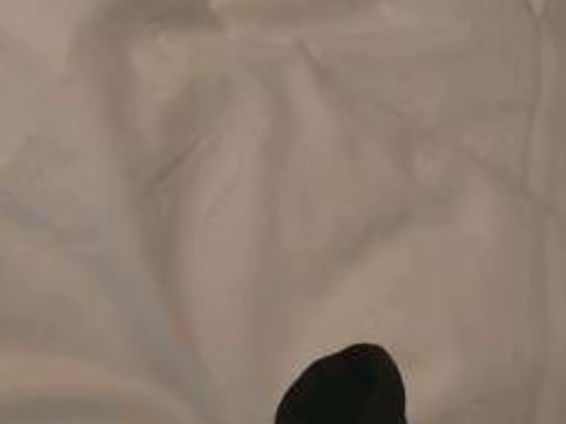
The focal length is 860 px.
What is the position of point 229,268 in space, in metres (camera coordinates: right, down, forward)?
(-0.015, 0.017, 0.249)

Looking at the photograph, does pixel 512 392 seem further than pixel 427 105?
No

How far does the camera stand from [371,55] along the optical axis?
417mm

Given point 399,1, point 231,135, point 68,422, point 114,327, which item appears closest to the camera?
point 68,422

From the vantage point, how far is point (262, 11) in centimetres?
40.0

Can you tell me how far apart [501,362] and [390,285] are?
0.044m

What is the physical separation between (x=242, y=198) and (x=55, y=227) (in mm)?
67

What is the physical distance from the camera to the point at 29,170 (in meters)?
0.235

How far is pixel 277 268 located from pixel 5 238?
0.264 ft

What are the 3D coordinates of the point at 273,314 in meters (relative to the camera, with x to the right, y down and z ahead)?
(-0.002, 0.029, 0.244)

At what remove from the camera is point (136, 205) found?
0.811 feet

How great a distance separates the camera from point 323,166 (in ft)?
1.012

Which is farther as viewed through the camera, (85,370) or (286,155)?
(286,155)

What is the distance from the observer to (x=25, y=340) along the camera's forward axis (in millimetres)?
198

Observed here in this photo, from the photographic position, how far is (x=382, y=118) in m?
0.361

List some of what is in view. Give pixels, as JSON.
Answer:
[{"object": "black fabric", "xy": [340, 407]}]

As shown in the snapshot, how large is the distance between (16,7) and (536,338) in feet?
0.677

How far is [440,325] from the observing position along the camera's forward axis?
0.272 metres
